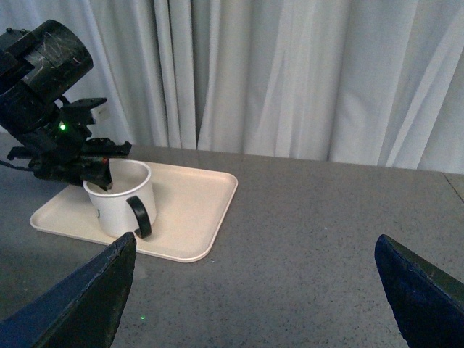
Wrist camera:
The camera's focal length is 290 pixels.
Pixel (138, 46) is 22.9 cm above the work surface.
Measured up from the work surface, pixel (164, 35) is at 24.9 cm.
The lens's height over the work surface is 31.3 cm.
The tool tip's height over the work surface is 24.0 cm.
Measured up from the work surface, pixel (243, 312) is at 0.0 cm.
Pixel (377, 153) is 4.0 cm above the work surface.
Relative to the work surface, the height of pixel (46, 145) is 16.4 cm.
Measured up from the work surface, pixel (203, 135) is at 3.8 cm.
